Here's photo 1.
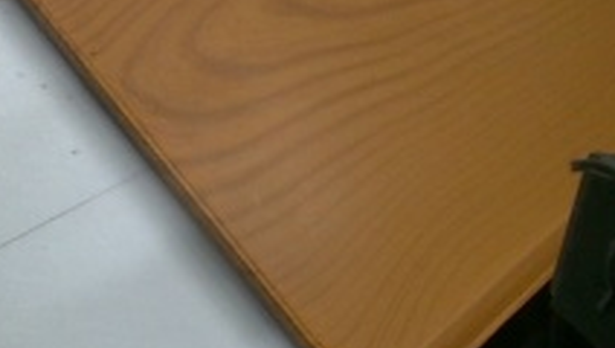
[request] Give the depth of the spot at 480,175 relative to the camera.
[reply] 25.5 centimeters
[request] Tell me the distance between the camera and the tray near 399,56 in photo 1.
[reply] 27.7 centimeters
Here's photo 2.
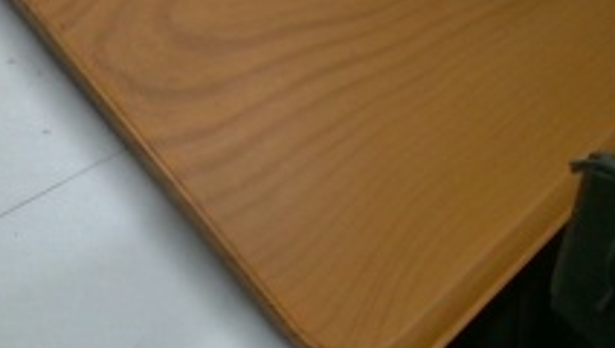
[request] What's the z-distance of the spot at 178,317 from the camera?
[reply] 17.8 centimeters
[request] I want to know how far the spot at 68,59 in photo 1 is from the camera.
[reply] 22.3 centimeters
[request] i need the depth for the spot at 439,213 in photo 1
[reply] 23.8 centimeters
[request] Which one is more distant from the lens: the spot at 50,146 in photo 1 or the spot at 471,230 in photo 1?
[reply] the spot at 471,230 in photo 1
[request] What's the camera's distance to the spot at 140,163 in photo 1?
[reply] 20.9 centimeters
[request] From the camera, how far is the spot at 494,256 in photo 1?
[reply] 23.6 centimeters
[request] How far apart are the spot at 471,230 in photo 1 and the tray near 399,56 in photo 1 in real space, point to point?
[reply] 8.2 centimeters
